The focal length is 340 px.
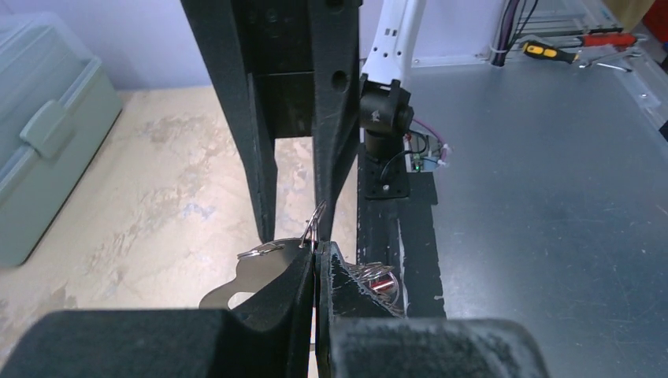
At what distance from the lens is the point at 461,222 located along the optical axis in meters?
0.497

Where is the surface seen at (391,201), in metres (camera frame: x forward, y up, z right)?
(0.530, -0.016, 0.081)

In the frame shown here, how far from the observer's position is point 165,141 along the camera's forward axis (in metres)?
0.677

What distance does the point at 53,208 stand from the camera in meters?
0.573

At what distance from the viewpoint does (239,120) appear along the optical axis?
0.516 feet

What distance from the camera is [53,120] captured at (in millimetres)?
556

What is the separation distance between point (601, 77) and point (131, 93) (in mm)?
1021

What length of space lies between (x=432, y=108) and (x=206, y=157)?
441 millimetres

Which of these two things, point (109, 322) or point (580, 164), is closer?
point (109, 322)

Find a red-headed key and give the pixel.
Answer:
(384,280)

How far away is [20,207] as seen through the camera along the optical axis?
515 mm

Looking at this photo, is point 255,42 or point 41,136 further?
point 41,136

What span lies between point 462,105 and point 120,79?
81.6 centimetres

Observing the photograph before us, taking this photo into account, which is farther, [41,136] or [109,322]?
[41,136]

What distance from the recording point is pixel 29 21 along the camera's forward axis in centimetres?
57.9

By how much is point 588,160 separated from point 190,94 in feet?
2.610

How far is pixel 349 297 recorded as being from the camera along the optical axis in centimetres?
8.7

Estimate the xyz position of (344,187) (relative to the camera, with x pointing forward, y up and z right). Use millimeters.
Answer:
(564, 7, 9)
